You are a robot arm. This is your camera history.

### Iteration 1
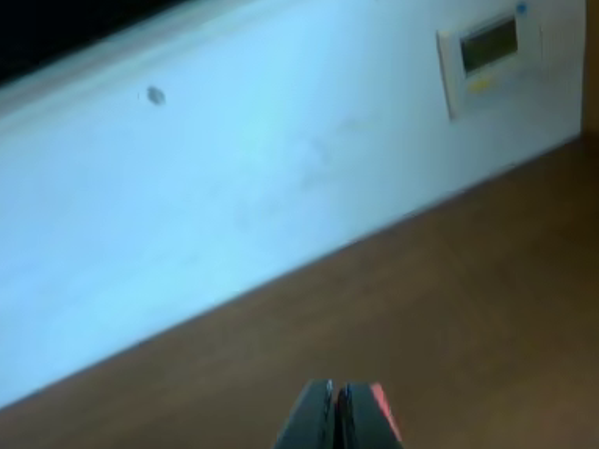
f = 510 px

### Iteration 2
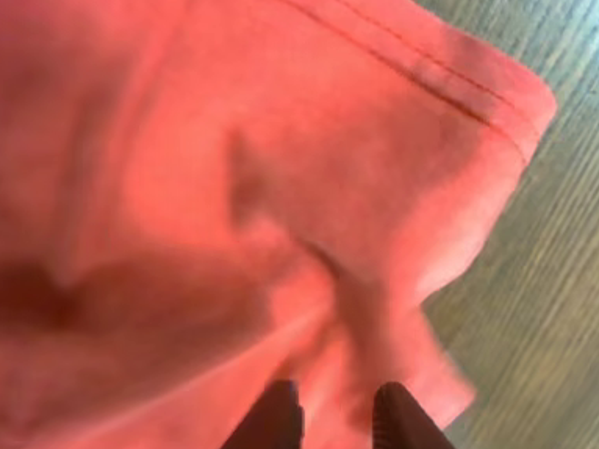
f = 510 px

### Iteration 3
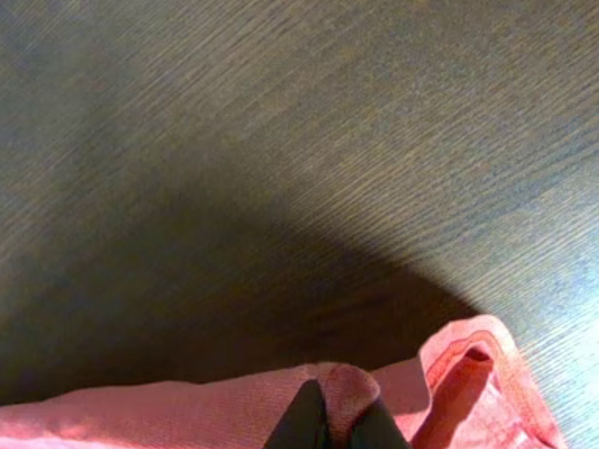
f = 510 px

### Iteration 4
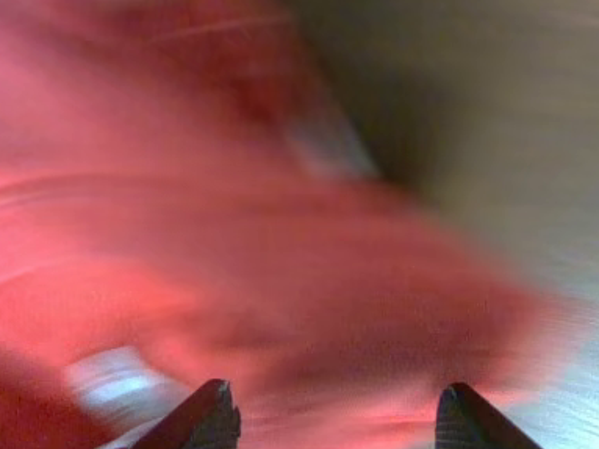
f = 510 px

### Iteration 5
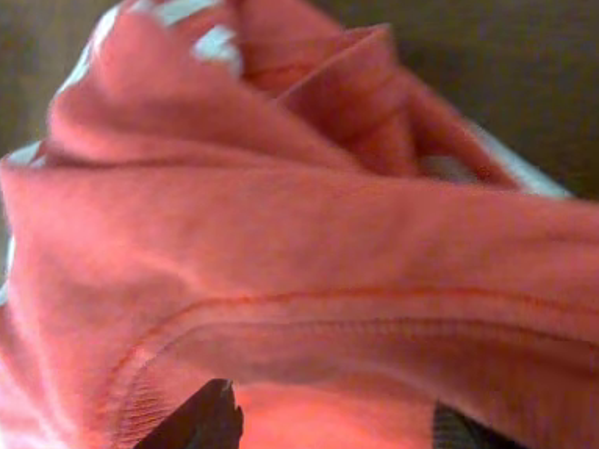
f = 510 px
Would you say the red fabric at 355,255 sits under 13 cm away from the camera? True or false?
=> True.
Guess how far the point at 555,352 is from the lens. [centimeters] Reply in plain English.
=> The estimated depth of the point at 555,352 from the camera is 6.6 cm.
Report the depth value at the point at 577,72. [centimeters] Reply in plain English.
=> The picture puts the point at 577,72 at a depth of 10.3 cm.
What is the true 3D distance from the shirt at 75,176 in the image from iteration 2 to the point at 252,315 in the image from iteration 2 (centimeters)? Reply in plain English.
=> The straight-line distance between the shirt at 75,176 in the image from iteration 2 and the point at 252,315 in the image from iteration 2 is 5.9 cm.
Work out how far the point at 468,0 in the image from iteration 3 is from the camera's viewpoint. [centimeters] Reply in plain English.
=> The camera is separated from the point at 468,0 in the image from iteration 3 by 29.1 cm.
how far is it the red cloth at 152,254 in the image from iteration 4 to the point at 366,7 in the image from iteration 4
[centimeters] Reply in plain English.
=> A string stretched from the red cloth at 152,254 in the image from iteration 4 to the point at 366,7 in the image from iteration 4 would measure 9.6 cm.
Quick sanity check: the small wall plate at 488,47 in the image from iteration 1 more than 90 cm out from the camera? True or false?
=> False.
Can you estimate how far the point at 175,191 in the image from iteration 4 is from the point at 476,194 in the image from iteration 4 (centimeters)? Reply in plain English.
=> From the point at 476,194 in the image from iteration 4 to the point at 175,191 in the image from iteration 4 it is 8.7 cm.
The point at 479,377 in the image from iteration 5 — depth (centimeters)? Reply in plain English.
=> The distance between the camera and the point at 479,377 in the image from iteration 5 comes out to 7.2 cm.
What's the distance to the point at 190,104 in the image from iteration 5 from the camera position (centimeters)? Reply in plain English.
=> The range from the camera to the point at 190,104 in the image from iteration 5 is 9.2 cm.
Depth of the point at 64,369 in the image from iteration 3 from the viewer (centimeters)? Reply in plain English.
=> The point at 64,369 in the image from iteration 3 is at a depth of 36.7 cm.
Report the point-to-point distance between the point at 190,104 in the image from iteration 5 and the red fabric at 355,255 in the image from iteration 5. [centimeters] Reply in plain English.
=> As the crow flies, the point at 190,104 in the image from iteration 5 to the red fabric at 355,255 in the image from iteration 5 is 4.1 cm.
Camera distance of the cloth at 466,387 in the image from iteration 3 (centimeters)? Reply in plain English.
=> The cloth at 466,387 in the image from iteration 3 sits 28.4 cm from the camera.
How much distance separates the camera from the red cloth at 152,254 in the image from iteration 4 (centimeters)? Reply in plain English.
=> The picture puts the red cloth at 152,254 in the image from iteration 4 at a depth of 14.5 cm.
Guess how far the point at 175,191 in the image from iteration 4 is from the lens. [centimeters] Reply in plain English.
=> Along the camera's viewing axis, the point at 175,191 in the image from iteration 4 is 13.9 cm out.
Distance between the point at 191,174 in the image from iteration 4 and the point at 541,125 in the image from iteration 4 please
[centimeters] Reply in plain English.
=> A string stretched from the point at 191,174 in the image from iteration 4 to the point at 541,125 in the image from iteration 4 would measure 9.9 cm.
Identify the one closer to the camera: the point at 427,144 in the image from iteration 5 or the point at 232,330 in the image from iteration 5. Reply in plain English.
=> Between the point at 427,144 in the image from iteration 5 and the point at 232,330 in the image from iteration 5, the lens is nearest to the point at 232,330 in the image from iteration 5.
